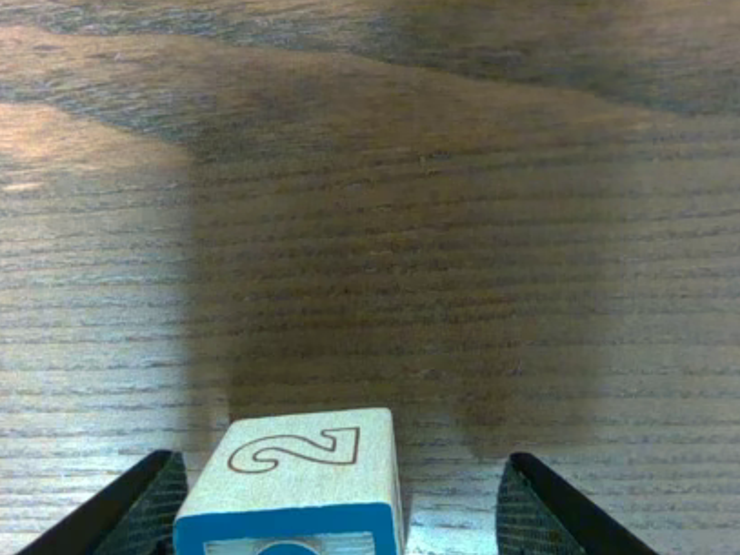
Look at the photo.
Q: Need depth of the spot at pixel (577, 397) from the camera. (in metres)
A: 0.102m
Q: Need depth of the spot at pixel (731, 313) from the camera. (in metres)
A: 0.099m
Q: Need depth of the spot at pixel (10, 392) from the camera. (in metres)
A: 0.105m
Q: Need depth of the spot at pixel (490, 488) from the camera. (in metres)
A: 0.106m
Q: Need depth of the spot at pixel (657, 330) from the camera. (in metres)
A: 0.100m
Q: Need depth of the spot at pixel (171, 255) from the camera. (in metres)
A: 0.100m
